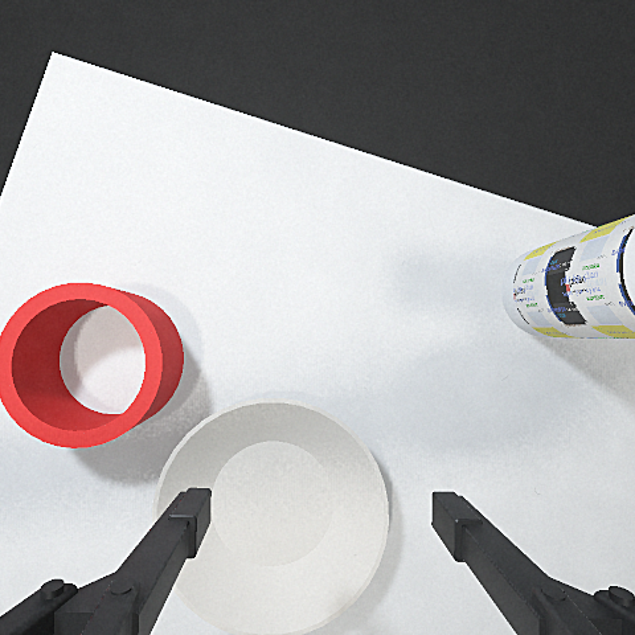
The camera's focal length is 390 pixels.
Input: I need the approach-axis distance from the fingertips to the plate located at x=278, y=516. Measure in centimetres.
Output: 12.9 cm along the approach axis.
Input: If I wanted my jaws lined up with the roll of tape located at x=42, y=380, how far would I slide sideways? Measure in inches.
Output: Close to 6.8 in to the left.
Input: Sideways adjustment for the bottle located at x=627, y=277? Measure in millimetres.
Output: Probably 143 mm to the right.
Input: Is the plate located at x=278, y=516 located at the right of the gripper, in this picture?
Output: nope
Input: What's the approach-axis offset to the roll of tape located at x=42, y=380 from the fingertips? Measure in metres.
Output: 0.110 m ahead.
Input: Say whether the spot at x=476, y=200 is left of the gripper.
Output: nope
